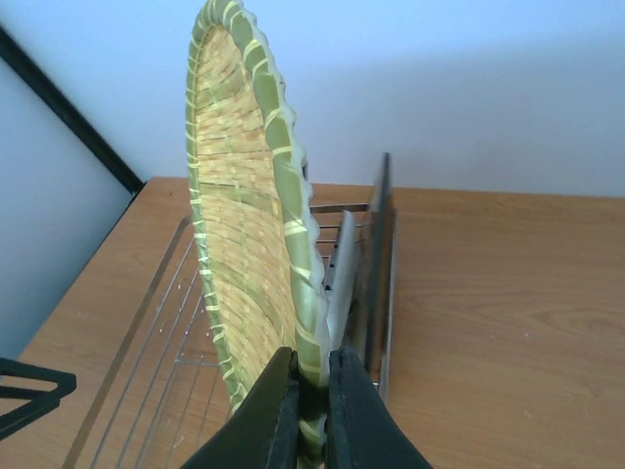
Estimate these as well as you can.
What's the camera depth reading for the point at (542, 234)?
Looks like 500 mm.

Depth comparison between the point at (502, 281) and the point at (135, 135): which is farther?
the point at (135, 135)

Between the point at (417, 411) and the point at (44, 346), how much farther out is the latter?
About 216 mm.

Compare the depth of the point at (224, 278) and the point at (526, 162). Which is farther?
It's the point at (526, 162).

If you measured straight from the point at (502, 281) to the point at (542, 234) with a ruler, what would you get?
I'd say 90 mm.

